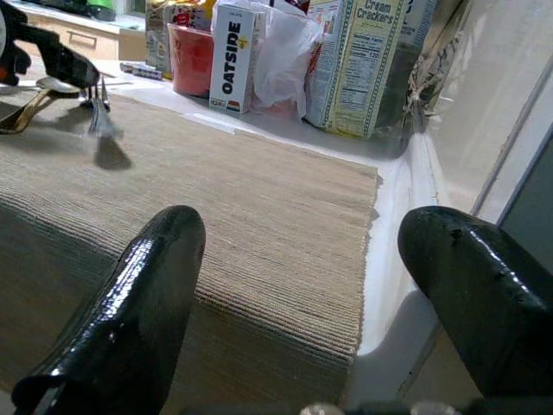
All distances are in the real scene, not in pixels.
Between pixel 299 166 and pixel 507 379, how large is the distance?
228mm

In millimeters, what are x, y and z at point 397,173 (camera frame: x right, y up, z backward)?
(111, 28, -316)

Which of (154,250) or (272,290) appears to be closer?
(154,250)

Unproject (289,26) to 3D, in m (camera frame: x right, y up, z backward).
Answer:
(0.015, 0.199, -0.389)

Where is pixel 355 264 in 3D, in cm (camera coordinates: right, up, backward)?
(3.6, -2.8, -15.7)

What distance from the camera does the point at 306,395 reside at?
112 mm

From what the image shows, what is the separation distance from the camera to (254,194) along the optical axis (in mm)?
210

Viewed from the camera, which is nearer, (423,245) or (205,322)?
(423,245)

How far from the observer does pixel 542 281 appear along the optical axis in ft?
0.20

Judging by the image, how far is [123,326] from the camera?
5.9 cm

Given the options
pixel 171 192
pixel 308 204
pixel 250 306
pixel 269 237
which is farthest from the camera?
pixel 308 204

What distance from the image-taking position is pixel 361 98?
1.387 ft

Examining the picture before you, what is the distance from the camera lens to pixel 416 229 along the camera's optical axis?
0.09 meters

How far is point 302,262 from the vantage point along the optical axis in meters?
0.15

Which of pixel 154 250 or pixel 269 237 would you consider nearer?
pixel 154 250

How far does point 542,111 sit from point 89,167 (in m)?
0.21

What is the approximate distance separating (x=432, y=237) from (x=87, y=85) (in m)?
0.31

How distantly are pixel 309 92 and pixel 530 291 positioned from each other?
0.41 m

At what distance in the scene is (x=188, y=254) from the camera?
0.09 metres

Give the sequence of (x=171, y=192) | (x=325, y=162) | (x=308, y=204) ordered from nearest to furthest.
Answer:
(x=171, y=192), (x=308, y=204), (x=325, y=162)

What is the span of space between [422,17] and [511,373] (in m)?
0.47

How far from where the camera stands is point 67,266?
0.14 metres

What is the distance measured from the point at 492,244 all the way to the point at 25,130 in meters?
0.27
